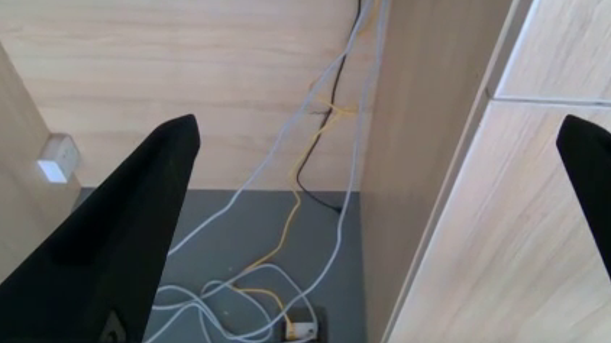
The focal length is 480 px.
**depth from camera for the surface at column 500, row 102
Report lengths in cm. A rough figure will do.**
The surface at column 500, row 102 sits about 42 cm away.

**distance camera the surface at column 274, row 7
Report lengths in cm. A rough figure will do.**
93 cm.

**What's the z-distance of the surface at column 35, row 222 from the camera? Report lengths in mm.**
The camera is 1177 mm from the surface at column 35, row 222.

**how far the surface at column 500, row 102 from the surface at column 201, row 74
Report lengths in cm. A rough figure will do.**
About 78 cm.

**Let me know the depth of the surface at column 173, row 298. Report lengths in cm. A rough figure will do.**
121 cm from the camera.

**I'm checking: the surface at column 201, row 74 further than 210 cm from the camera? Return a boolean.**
false

